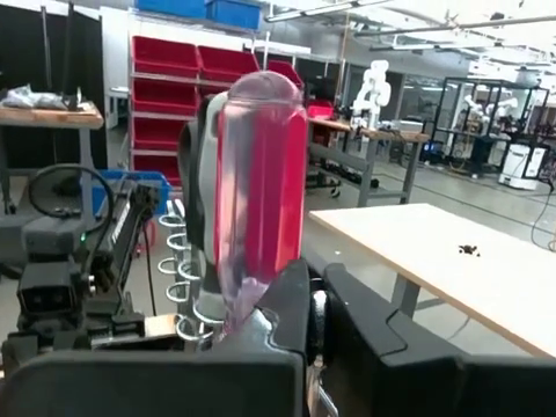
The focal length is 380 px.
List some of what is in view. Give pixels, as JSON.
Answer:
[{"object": "red-handled screwdriver", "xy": [254, 184]}]

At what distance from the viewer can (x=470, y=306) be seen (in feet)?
3.182

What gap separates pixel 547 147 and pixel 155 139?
17.518 ft

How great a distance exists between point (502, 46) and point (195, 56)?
4461mm

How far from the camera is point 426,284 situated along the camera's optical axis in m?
1.083

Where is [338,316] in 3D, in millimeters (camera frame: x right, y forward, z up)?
(13, 77, -23)

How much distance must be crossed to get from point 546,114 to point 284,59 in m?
3.828

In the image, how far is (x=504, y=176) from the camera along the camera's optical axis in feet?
18.055

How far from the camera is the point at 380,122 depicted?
11.103 ft

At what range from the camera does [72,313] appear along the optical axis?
383mm

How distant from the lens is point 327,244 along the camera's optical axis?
3.226 meters

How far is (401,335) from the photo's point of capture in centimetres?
6.3

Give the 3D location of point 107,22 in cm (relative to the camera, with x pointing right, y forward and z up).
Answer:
(-158.9, 345.3, 172.8)

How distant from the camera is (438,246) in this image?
134.9cm

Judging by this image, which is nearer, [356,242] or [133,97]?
[356,242]

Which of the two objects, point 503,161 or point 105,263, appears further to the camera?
point 503,161

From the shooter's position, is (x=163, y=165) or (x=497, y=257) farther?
(x=163, y=165)

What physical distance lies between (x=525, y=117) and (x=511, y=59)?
85.3 centimetres
